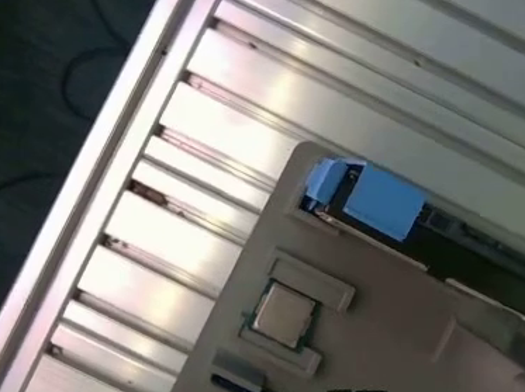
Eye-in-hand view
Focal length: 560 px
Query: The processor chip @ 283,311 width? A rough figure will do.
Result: 3 centimeters.
